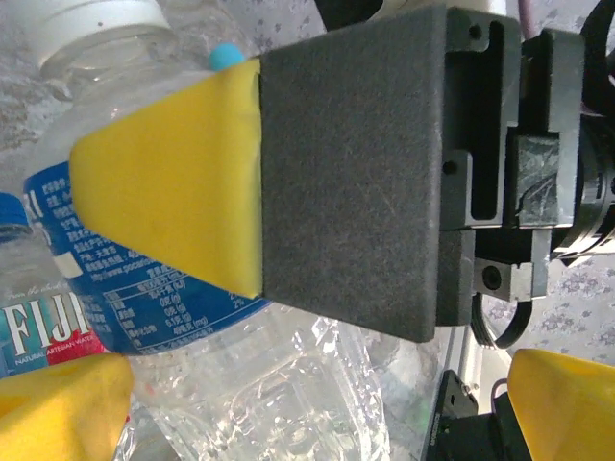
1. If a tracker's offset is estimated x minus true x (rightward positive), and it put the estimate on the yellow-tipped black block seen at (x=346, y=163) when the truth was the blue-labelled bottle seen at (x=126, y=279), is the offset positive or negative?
Positive
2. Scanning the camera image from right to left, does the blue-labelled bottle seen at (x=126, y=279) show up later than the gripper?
Yes
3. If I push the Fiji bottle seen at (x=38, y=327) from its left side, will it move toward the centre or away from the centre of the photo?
Toward the centre
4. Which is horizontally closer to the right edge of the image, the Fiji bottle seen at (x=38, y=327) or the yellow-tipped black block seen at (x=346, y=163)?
The yellow-tipped black block
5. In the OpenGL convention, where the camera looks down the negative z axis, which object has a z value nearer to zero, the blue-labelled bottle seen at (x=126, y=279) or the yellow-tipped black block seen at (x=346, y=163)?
The yellow-tipped black block
